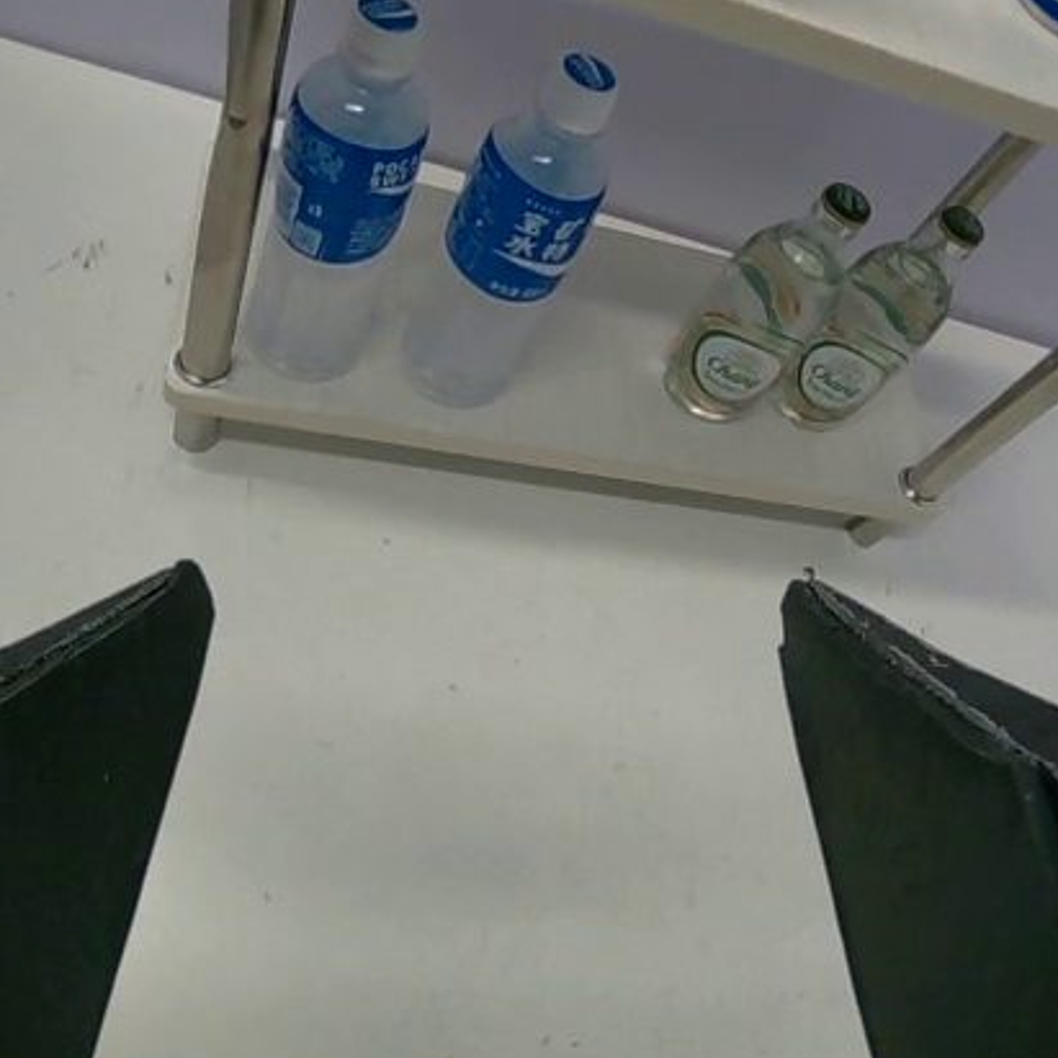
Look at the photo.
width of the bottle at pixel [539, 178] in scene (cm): 6.0
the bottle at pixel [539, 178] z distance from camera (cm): 44.6
